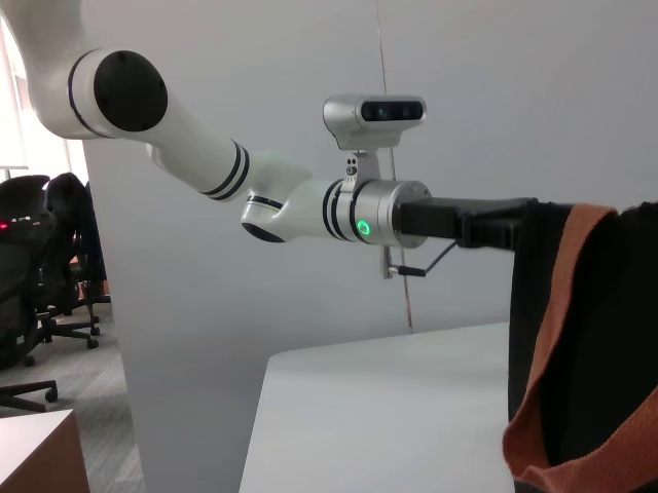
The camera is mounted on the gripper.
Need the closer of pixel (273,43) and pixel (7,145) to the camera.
pixel (273,43)

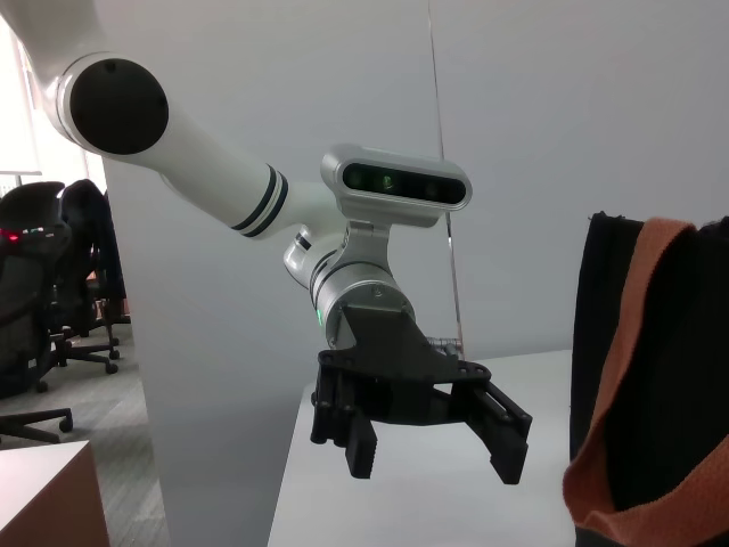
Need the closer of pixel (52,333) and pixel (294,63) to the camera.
pixel (294,63)

